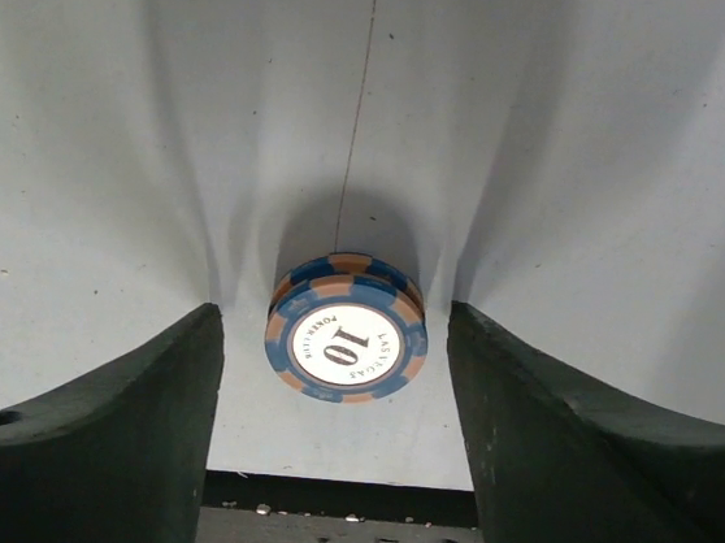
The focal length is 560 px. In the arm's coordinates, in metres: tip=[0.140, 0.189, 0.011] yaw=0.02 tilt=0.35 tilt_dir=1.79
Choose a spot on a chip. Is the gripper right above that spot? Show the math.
Chip: at (346, 338)
Going straight down, the gripper lands at: (335, 314)
Error right in the picture ≈ 0.004 m
Error up in the picture ≈ 0.004 m
Picture right, in the arm's axes = (cos(yaw), sin(yaw)) = (cos(0.02), sin(0.02)) = (1.000, 0.020)
Picture up, in the arm's axes = (-sin(yaw), cos(yaw)) = (-0.020, 1.000)
Move = error right * picture right + error up * picture up = 0.004 * (1.000, 0.020) + 0.004 * (-0.020, 1.000) = (0.004, 0.004) m
Target = tip + move = (0.140, 0.189) + (0.004, 0.004) = (0.144, 0.193) m
Distance to move = sqrt(0.004^2 + 0.004^2) = 0.006 m
Lined up (within 0.02 m)? 0.006 < 0.02, so yes
